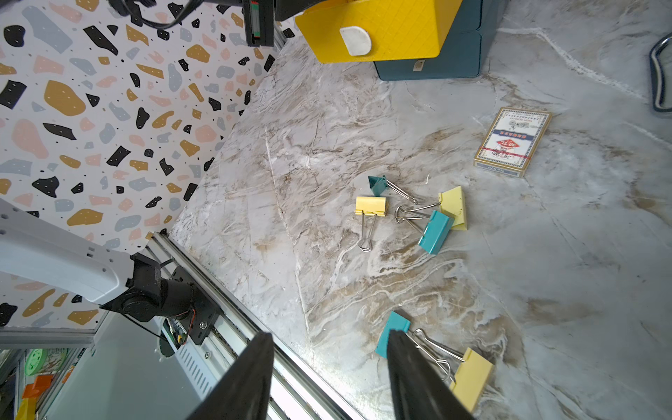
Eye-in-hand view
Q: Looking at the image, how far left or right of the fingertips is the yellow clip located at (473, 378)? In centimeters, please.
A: Looks like 14.3 centimeters right.
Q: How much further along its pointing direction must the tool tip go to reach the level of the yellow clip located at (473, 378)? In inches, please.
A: Approx. 3.1 inches.
